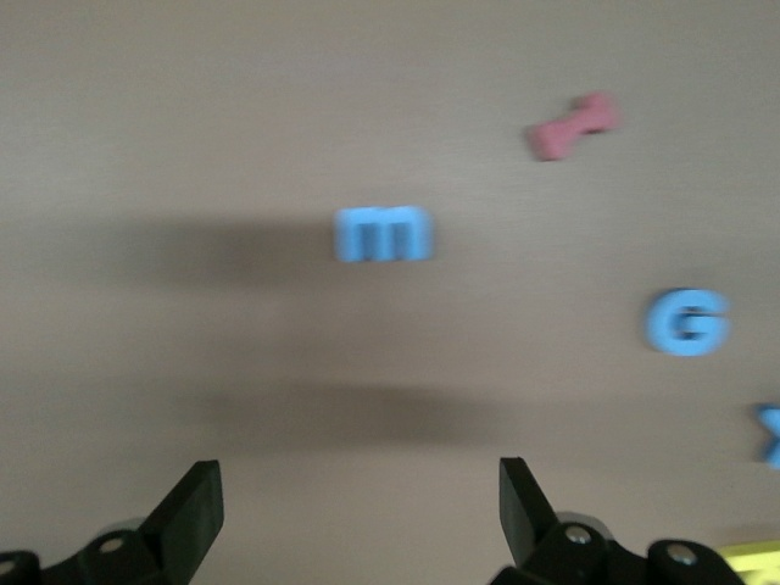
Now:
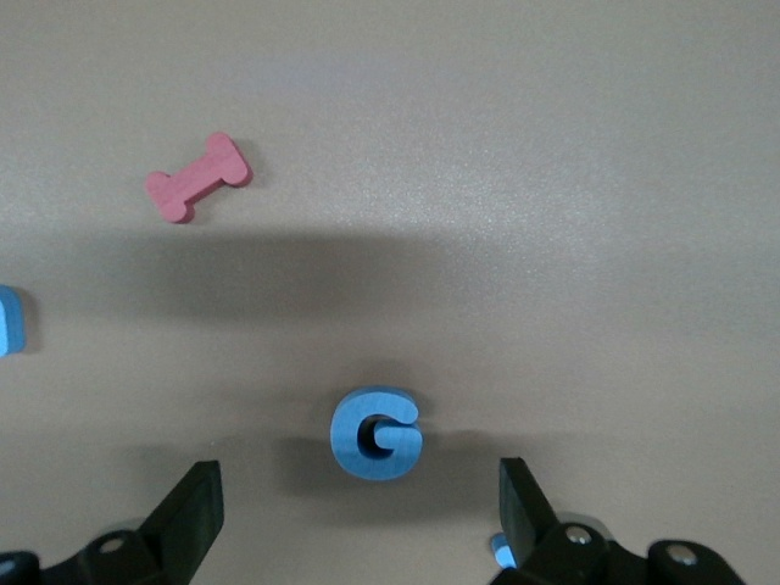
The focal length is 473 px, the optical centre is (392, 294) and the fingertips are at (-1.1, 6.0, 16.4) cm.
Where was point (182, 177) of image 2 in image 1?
[562, 126]
